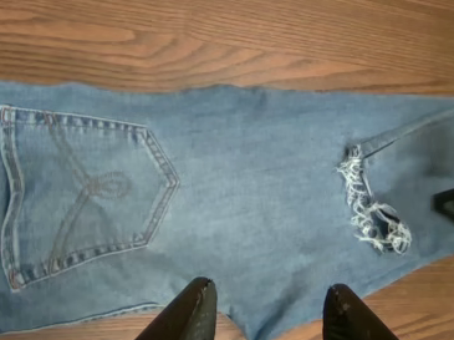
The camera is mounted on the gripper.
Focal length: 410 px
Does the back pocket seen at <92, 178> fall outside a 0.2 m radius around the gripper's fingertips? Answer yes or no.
yes
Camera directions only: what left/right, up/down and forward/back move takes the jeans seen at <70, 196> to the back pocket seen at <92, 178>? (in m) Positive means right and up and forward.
0.017, 0.015, 0.007
